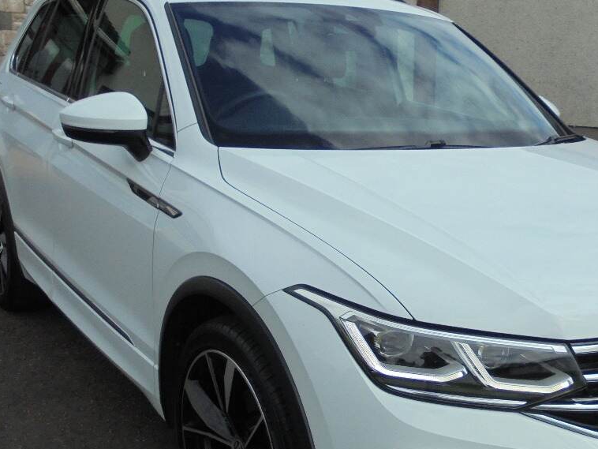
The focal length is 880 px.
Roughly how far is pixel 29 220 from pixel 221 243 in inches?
86.2

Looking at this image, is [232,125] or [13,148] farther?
[13,148]

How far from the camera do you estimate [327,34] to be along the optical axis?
357 cm

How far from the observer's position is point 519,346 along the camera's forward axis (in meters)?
1.99

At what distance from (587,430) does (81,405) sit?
2.69 meters

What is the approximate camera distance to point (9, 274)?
16.8ft

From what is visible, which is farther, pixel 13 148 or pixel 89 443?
pixel 13 148

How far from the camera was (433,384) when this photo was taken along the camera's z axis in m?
2.01

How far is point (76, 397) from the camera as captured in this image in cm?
416

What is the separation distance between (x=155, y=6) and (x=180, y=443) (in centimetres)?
168

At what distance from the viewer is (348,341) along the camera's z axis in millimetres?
2099

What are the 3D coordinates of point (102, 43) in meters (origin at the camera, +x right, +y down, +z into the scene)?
(-0.84, -0.77, 3.99)

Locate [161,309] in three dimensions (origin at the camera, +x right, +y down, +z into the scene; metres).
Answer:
(-0.45, 0.29, 2.97)

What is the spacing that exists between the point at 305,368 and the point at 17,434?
6.72 feet

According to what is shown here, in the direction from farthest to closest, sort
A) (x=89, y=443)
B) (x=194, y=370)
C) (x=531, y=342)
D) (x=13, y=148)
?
1. (x=13, y=148)
2. (x=89, y=443)
3. (x=194, y=370)
4. (x=531, y=342)

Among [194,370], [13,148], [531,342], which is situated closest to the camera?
[531,342]

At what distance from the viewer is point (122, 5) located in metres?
3.89

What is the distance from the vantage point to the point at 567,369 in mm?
1993

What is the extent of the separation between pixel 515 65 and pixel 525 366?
1401 cm

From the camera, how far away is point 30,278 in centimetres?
470

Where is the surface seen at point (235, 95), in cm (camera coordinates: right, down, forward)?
(-22, -45, 317)

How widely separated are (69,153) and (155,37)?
2.46 feet
